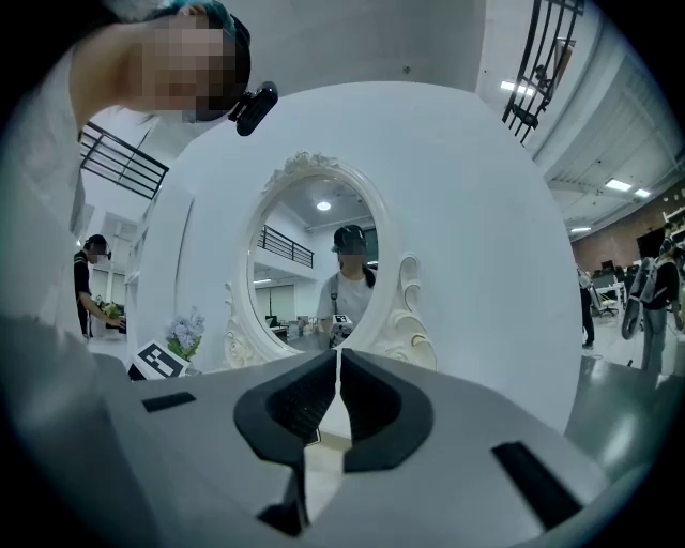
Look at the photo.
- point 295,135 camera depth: 61.5 cm
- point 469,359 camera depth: 30.9 cm
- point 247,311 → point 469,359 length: 64.0 cm
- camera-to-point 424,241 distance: 37.6 cm
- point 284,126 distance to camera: 67.6 cm
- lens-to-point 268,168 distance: 62.5 cm
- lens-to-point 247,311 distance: 46.7 cm
